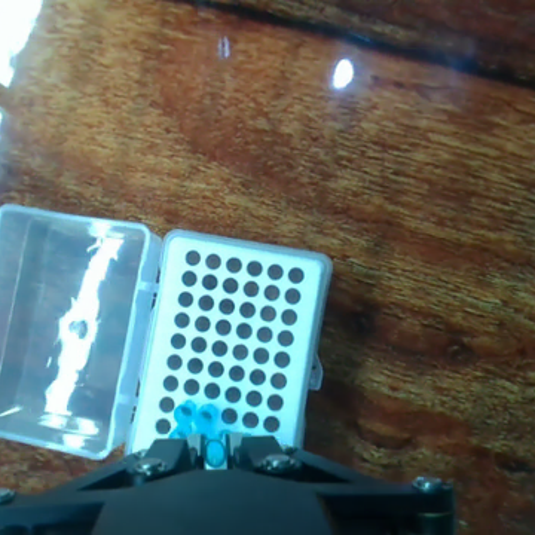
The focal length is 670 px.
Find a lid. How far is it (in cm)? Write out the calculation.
Location: (61, 326)
Edges: (36, 444), (79, 217)
Size in the image = √((79 - 36)² + (444 - 217)²) = 231 px
Real size ≈ 13.4 cm
Distance from the camera = focal length · real size / size in the image = 670 · 13.4 / 231 = 38.9 cm
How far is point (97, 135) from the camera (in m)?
0.401
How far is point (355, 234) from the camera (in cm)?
39.1
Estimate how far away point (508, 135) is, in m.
0.391
